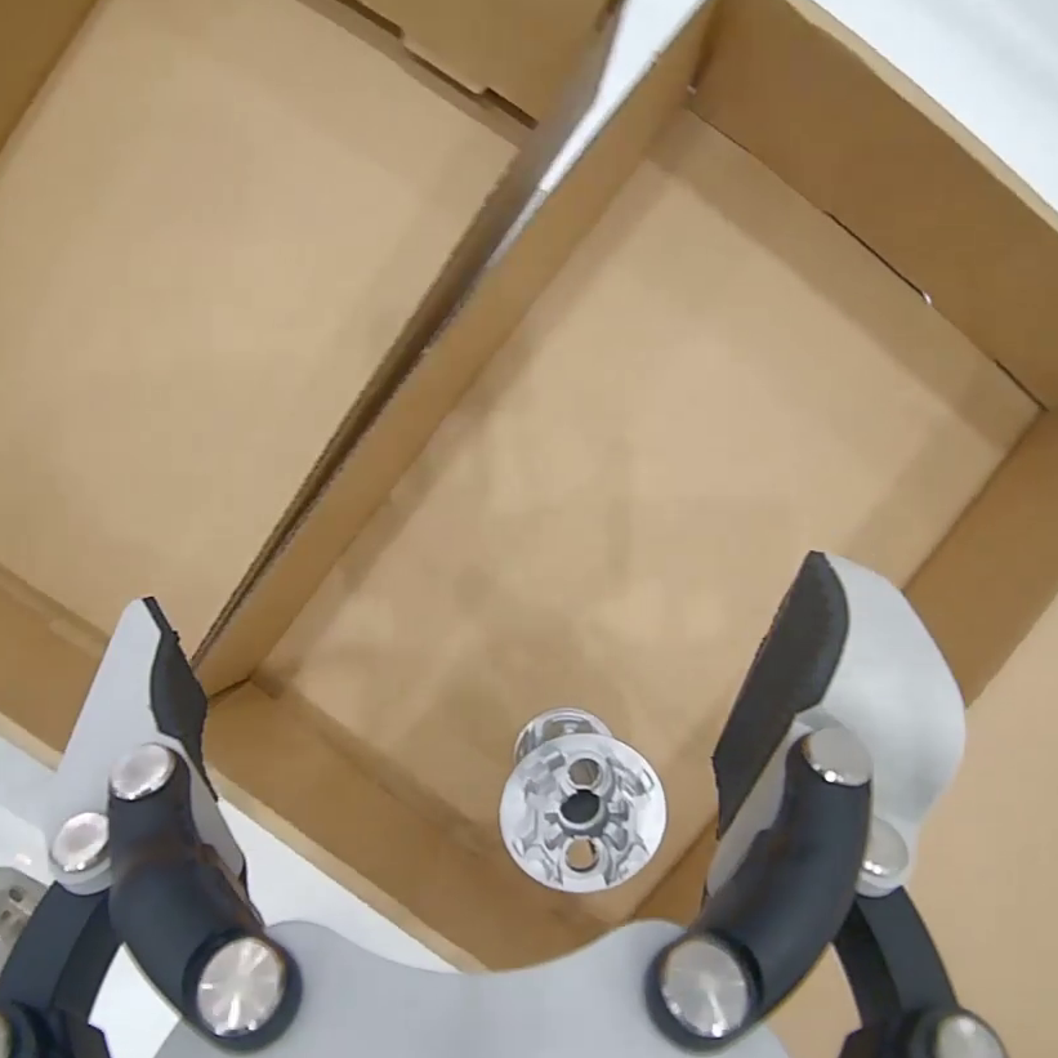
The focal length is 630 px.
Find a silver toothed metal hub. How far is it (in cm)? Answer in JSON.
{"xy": [580, 812], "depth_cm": 21.5}
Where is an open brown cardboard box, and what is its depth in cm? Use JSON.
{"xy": [677, 433], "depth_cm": 26.4}
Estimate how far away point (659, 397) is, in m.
0.263
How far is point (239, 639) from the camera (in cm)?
22.5
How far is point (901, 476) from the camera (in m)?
0.264
